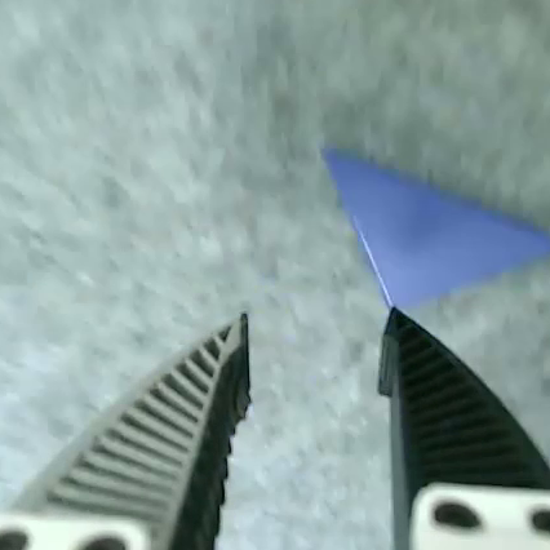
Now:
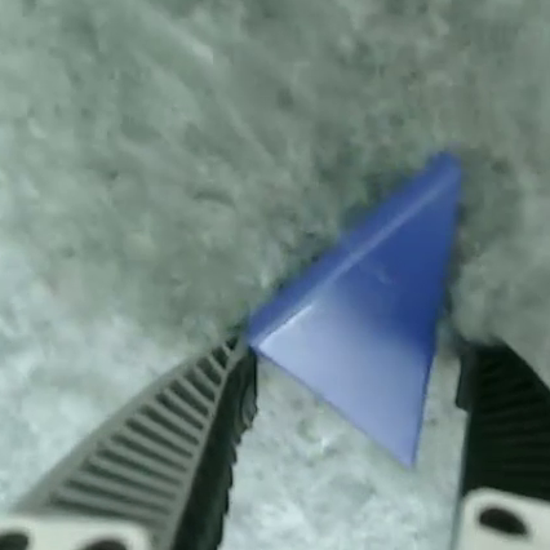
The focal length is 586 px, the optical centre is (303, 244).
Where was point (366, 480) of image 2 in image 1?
hidden
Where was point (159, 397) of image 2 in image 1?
on the gripper
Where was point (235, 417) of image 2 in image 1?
on the gripper
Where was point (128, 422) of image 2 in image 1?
on the gripper
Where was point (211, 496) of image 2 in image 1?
on the gripper
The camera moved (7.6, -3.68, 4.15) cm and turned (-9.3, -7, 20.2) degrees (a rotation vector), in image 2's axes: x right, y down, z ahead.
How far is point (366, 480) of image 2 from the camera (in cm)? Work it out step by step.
Same point in image 1: hidden, so can't triangulate
Depth by eye ≈ 13.8 cm
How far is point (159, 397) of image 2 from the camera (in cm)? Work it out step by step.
Same point in image 1: it moves with the camera, so can't triangulate
Depth by eye ≈ 9.7 cm
